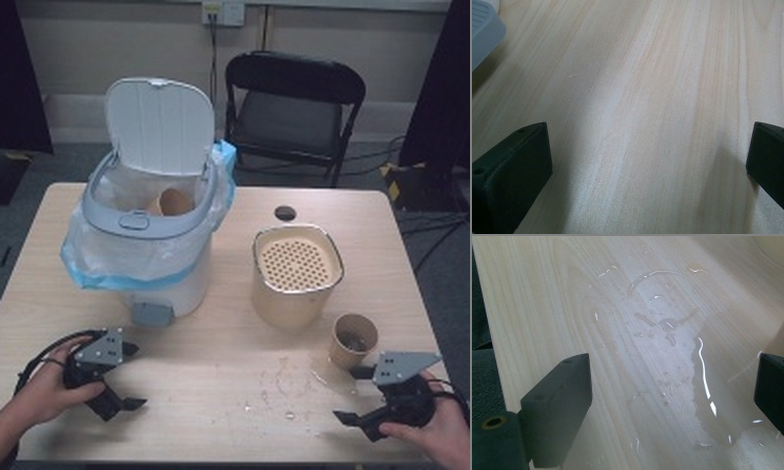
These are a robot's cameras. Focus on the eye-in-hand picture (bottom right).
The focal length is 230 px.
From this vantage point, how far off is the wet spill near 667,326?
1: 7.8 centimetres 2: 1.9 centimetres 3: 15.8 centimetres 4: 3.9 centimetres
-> 3
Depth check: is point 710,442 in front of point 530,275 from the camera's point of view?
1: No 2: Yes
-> 2
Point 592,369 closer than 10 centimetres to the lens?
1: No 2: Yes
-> 1
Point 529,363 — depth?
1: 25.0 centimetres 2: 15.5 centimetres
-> 2
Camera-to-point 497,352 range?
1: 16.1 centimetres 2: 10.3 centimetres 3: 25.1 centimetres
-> 1
